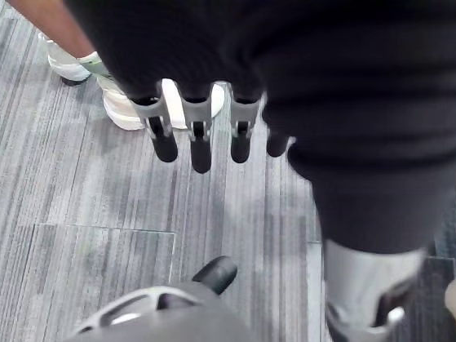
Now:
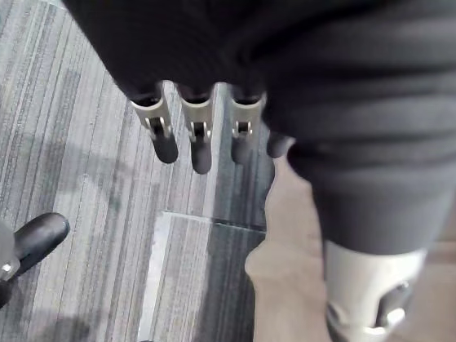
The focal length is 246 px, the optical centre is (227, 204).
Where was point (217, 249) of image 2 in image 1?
hidden
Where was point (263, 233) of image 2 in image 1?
hidden
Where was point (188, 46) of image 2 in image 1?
on the gripper
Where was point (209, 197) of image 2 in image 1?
hidden
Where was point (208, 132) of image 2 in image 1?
on the gripper
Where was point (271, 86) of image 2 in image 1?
on the gripper
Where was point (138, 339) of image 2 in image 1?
out of view
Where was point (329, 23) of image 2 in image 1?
on the gripper
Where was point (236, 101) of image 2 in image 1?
on the gripper
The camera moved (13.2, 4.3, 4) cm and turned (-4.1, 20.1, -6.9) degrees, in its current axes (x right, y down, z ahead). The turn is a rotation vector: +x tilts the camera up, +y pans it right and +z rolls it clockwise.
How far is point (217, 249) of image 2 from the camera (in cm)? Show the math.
Match in image 1: hidden, so can't triangulate
Estimated depth ≈ 63.3 cm
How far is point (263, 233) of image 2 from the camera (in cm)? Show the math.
Match in image 1: hidden, so can't triangulate
Estimated depth ≈ 69.1 cm
